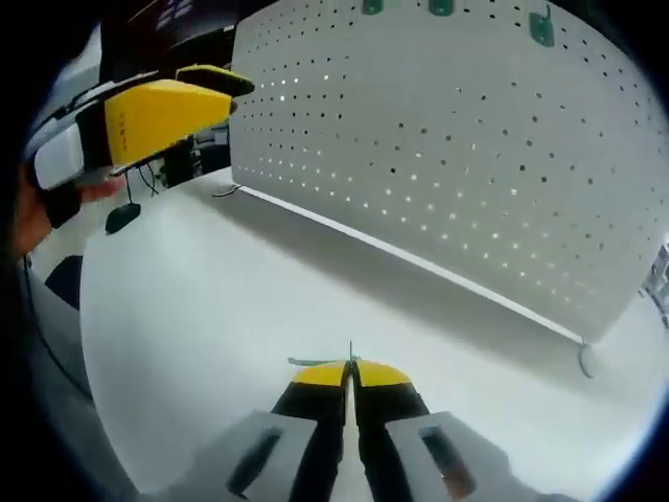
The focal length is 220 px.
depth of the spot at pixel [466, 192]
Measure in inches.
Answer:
I'd say 7.5 in.
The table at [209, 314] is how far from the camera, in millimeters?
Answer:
Roughly 173 mm from the viewpoint.
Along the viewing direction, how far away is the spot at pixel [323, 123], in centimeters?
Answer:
Looks like 23.9 cm.
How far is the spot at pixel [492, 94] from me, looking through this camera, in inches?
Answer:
It's about 5.0 in away.
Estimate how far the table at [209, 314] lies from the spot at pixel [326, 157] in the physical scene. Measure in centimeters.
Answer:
About 22.6 cm apart.
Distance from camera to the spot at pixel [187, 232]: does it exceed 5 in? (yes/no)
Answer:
Yes
